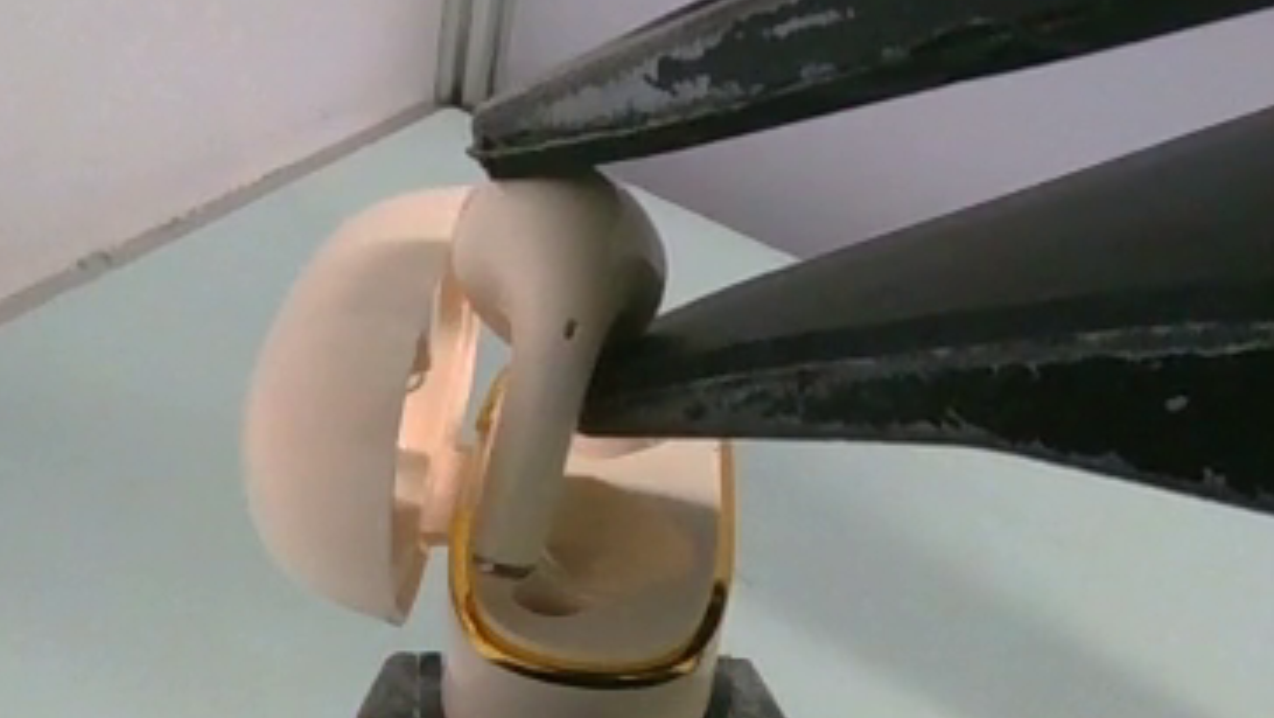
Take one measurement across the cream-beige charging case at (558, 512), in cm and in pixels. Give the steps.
Physical span ≈ 3.8 cm
Opposite edges: (319, 594), (730, 454)
Apparent span = √((730 − 319)² + (594 − 454)²) = 434 px
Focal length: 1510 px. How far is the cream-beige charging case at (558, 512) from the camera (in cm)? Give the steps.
Distance from the camera = focal length × physical span / apparent span = 1510 × 3.8 / 434 = 13.2 cm
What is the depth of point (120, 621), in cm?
51.9
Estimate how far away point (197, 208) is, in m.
0.752
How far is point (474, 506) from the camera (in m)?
0.120
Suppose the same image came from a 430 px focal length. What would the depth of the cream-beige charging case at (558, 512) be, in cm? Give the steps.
Distance from the camera = focal length × physical span / apparent span = 430 × 3.8 / 434 = 3.8 cm
